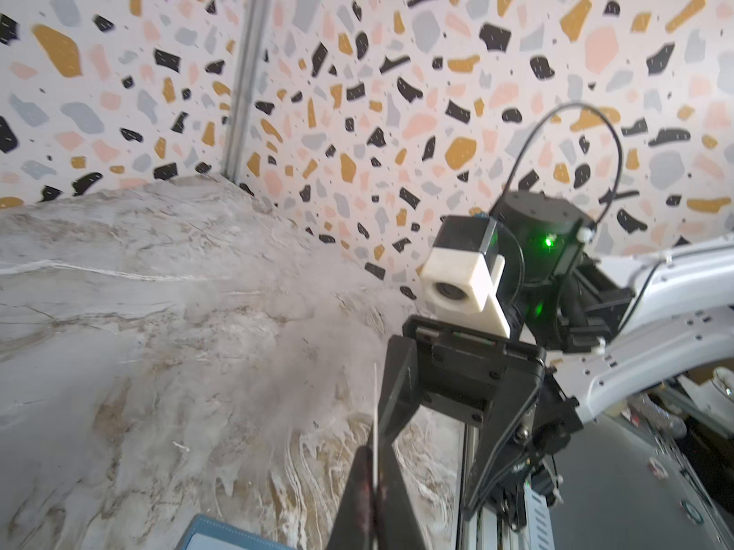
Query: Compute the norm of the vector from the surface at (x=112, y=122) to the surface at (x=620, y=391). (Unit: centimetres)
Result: About 81.6 cm.
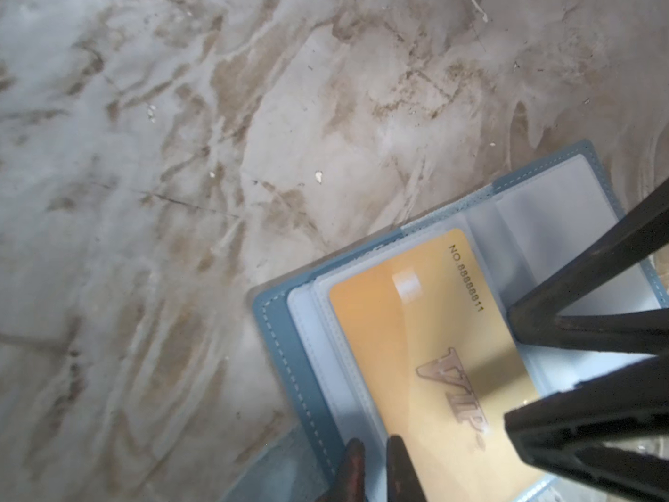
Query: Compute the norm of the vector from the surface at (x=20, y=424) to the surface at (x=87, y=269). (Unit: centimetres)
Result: About 4.3 cm.
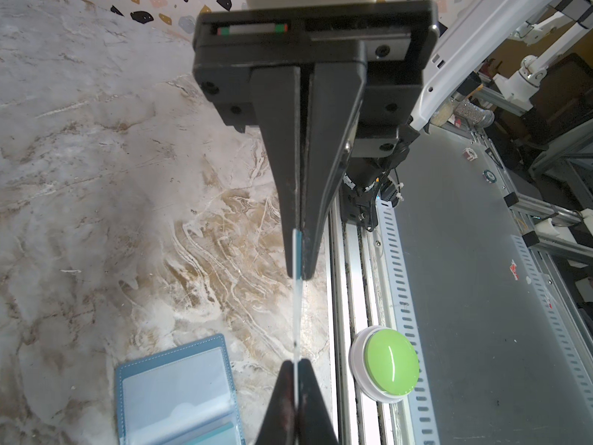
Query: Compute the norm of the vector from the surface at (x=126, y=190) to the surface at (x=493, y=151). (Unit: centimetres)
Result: About 98.3 cm.
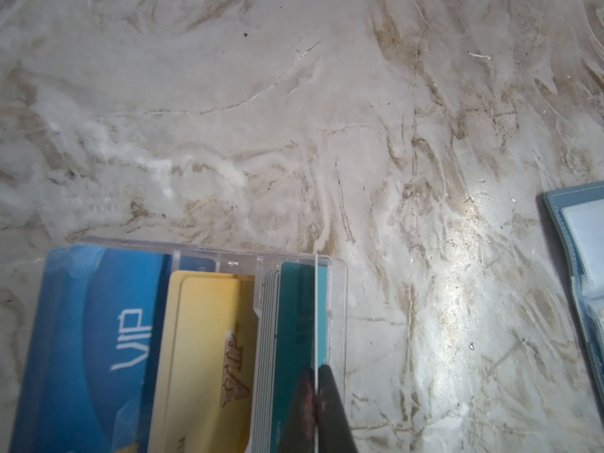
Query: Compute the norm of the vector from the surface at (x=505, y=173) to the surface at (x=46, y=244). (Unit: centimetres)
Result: About 30.6 cm.
